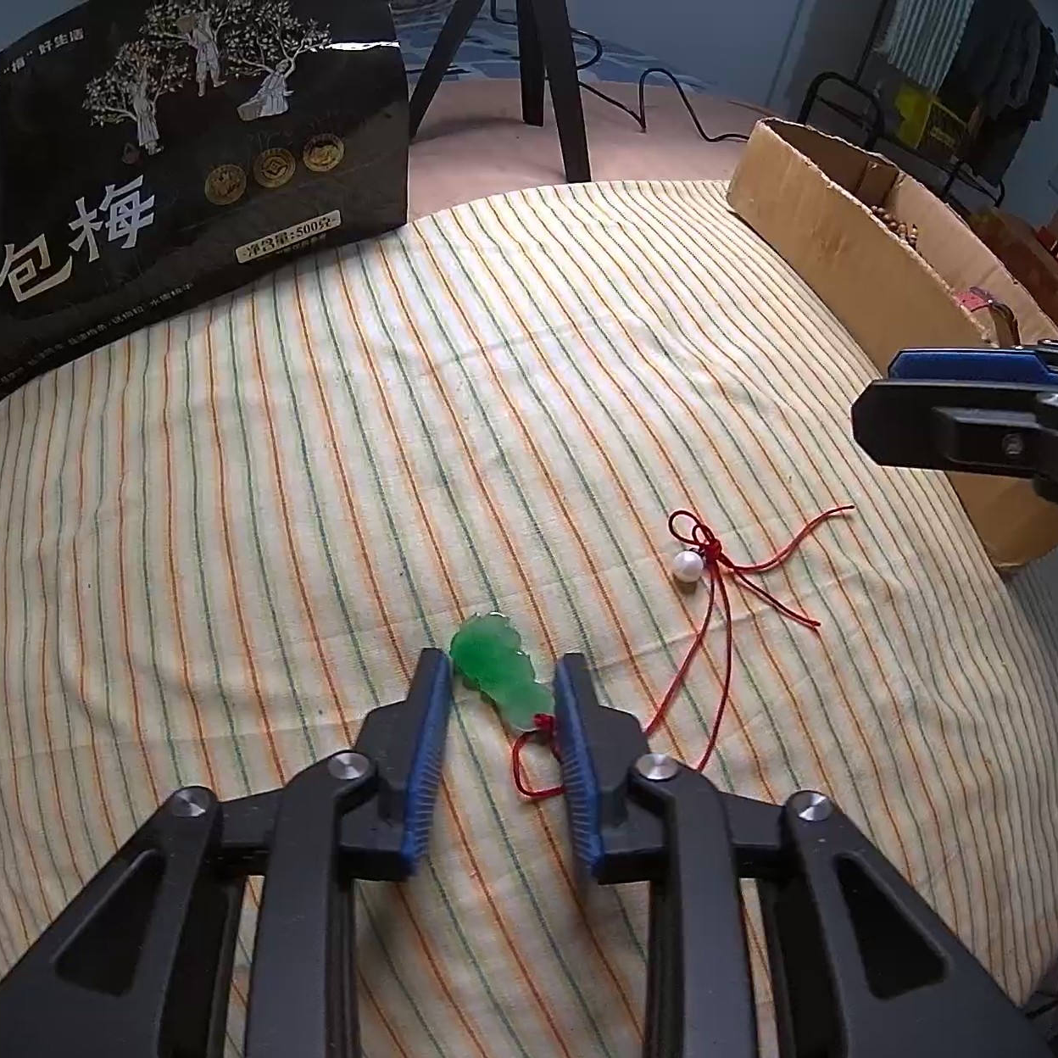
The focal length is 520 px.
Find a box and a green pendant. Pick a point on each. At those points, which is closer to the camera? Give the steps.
Box: at (804, 189), depth ≈ 17.5 cm
Green pendant: at (484, 648), depth ≈ 12.1 cm
Depths: 12.1 < 17.5
Closer: green pendant
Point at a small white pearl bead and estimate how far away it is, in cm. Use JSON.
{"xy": [687, 568], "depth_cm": 13.3}
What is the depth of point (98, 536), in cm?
12.6
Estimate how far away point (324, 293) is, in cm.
17.7
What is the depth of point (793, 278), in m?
0.210
